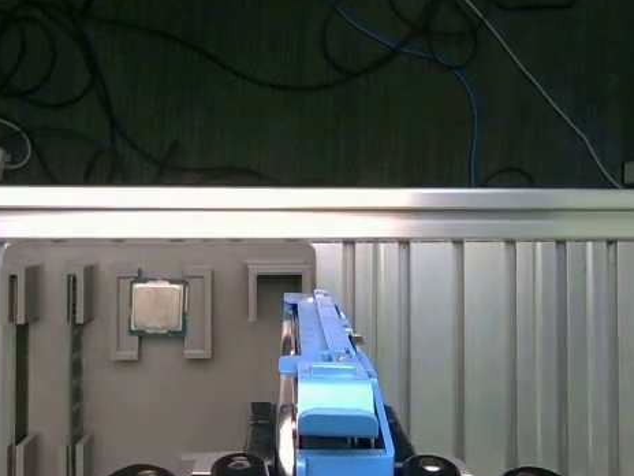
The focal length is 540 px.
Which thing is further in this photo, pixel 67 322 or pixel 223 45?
pixel 223 45

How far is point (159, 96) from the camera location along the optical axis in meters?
1.18

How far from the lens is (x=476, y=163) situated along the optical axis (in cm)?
128.4

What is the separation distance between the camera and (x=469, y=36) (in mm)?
1274

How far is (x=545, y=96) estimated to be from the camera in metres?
1.30

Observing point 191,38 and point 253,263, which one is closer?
point 253,263

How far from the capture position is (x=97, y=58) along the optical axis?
1158 mm

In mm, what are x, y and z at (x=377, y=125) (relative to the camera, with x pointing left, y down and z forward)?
(-140, -262, 1249)

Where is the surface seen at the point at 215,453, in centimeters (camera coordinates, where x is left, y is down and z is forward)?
(6.8, 14.3, 36.3)

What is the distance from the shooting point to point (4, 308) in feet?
1.06

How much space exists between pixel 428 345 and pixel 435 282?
4.5cm

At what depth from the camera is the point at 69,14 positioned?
1.15m

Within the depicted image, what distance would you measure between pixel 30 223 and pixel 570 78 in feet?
4.28

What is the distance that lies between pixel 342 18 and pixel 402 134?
30.3cm

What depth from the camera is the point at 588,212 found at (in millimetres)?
409

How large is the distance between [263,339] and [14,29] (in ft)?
3.70

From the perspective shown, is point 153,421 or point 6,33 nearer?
point 153,421

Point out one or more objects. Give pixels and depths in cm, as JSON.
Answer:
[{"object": "table", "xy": [510, 342], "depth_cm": 40.1}, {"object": "grey tray", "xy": [216, 424], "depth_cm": 36.3}, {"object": "disk", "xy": [325, 424], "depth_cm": 11.9}, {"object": "chip", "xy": [157, 308], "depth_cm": 34.7}]
